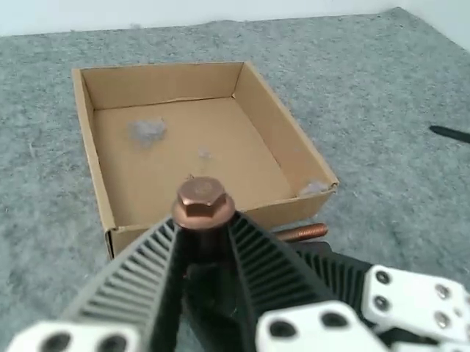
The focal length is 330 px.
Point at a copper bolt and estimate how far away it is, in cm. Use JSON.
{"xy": [203, 207], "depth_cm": 10.2}
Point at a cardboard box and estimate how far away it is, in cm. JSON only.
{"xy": [216, 106], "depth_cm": 30.7}
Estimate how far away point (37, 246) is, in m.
0.193
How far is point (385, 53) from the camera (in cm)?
46.5
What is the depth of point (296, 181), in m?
0.259
